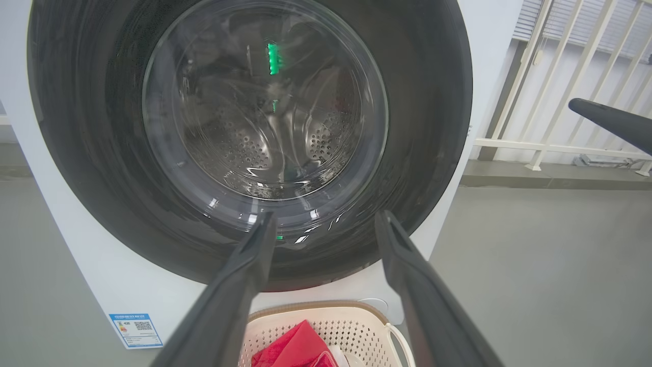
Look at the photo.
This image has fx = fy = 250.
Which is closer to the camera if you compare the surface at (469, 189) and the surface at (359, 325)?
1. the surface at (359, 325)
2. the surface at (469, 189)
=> 1
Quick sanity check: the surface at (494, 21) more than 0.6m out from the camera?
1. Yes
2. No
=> 2
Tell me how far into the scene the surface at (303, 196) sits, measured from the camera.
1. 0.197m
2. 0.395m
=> 2
